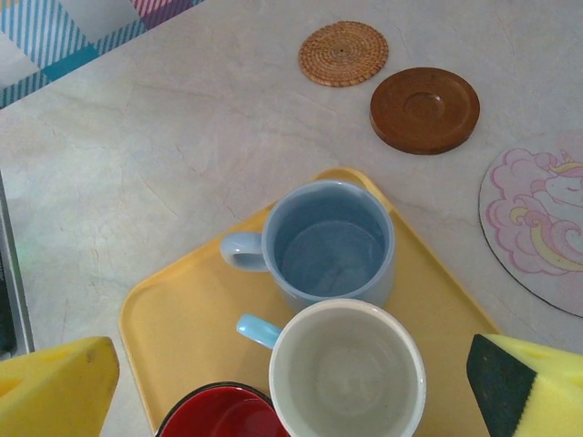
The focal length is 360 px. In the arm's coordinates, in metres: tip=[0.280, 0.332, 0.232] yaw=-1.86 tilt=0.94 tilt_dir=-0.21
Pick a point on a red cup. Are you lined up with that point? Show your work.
Red cup: pixel (219, 414)
Spot straight below the gripper: (326, 386)
Offset right in the image ≈ -0.081 m
Offset up in the image ≈ -0.018 m
Image right, in the arm's axes = (cos(yaw), sin(yaw)) = (cos(-1.86), sin(-1.86)) = (-0.285, -0.958)
Image up, in the arm's axes = (-sin(yaw), cos(yaw)) = (0.958, -0.285)
Move = offset right * image right + offset up * image up = -0.081 * (-0.285, -0.958) + (-0.018) * (0.958, -0.285) = (0.006, 0.083) m
Target = tip + move = (0.280, 0.332) + (0.006, 0.083) = (0.286, 0.415) m
Distance to move = sqrt(0.006^2 + 0.083^2) = 0.083 m
Lined up (within 0.02 m)? 0.083 >= 0.02, so no
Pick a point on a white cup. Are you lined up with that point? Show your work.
White cup: pixel (348, 373)
Spot straight below the gripper: (326, 386)
Offset right in the image ≈ 0.018 m
Offset up in the image ≈ 0.010 m
Image right, in the arm's axes = (cos(yaw), sin(yaw)) = (cos(-1.86), sin(-1.86)) = (-0.285, -0.958)
Image up, in the arm's axes = (-sin(yaw), cos(yaw)) = (0.958, -0.285)
Move = offset right * image right + offset up * image up = 0.018 * (-0.285, -0.958) + 0.010 * (0.958, -0.285) = (0.004, -0.020) m
Target = tip + move = (0.280, 0.332) + (0.004, -0.020) = (0.284, 0.312) m
Distance to move = sqrt(0.004^2 + (-0.020)^2) = 0.02040 m
Lined up (within 0.02 m)? 0.02040 >= 0.02, so no
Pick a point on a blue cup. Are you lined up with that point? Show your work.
Blue cup: pixel (332, 246)
Spot straight below the gripper: (326, 386)
Offset right in the image ≈ 0.013 m
Offset up in the image ≈ 0.117 m
Image right, in the arm's axes = (cos(yaw), sin(yaw)) = (cos(-1.86), sin(-1.86)) = (-0.285, -0.958)
Image up, in the arm's axes = (-sin(yaw), cos(yaw)) = (0.958, -0.285)
Move = offset right * image right + offset up * image up = 0.013 * (-0.285, -0.958) + 0.117 * (0.958, -0.285) = (0.108, -0.046) m
Target = tip + move = (0.280, 0.332) + (0.108, -0.046) = (0.388, 0.286) m
Distance to move = sqrt(0.108^2 + (-0.046)^2) = 0.117 m
Lined up (within 0.02 m)? 0.117 >= 0.02, so no
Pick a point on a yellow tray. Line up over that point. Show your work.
Yellow tray: pixel (173, 309)
Spot straight below the gripper: (326, 386)
Offset right in the image ≈ -0.137 m
Offset up in the image ≈ 0.068 m
Image right, in the arm's axes = (cos(yaw), sin(yaw)) = (cos(-1.86), sin(-1.86)) = (-0.285, -0.958)
Image up, in the arm's axes = (-sin(yaw), cos(yaw)) = (0.958, -0.285)
Move = offset right * image right + offset up * image up = -0.137 * (-0.285, -0.958) + 0.068 * (0.958, -0.285) = (0.104, 0.112) m
Target = tip + move = (0.280, 0.332) + (0.104, 0.112) = (0.384, 0.444) m
Distance to move = sqrt(0.104^2 + 0.112^2) = 0.153 m
Already lined up (within 0.02 m)? 0.153 >= 0.02, so no
